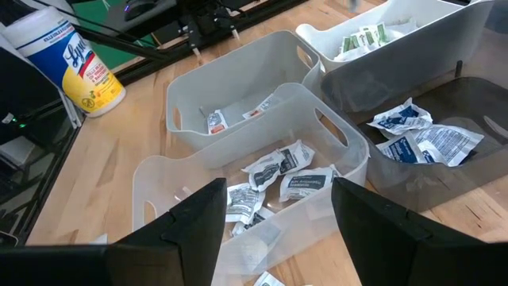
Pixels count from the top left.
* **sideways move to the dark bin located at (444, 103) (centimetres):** right by 19.6
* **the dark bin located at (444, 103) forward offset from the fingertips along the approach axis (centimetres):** 18.7
